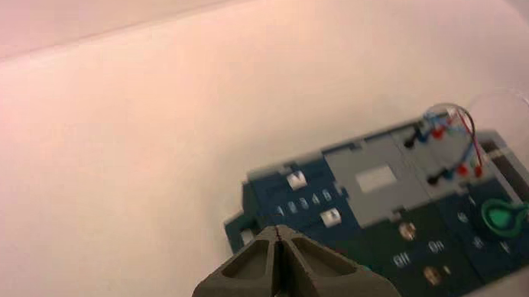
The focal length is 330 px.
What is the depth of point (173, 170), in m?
0.492
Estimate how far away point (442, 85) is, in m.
0.591
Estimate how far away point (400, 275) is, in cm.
36.4
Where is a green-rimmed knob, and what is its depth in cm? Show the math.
Location: (504, 215)
Opposite edges: (481, 215), (523, 221)
Span in pixels = sqrt((523 - 481)^2 + (221 - 215)^2) = 42 px
Real span: about 4.9 cm
Depth = focal length * real span / span in pixels = 330 * 4.9 / 42 = 38.5 cm
